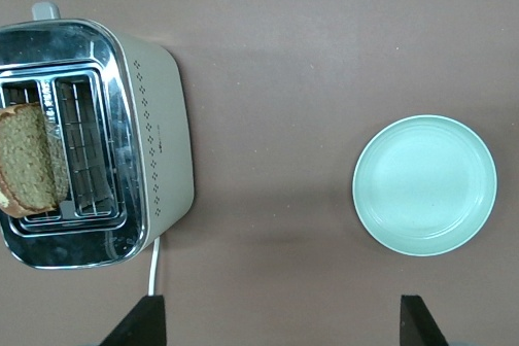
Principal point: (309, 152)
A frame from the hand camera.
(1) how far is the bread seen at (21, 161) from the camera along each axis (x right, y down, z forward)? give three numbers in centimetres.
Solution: (-26.7, 0.8, 36.7)
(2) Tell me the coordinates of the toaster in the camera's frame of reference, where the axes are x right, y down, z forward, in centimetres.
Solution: (-19.5, -6.4, 38.0)
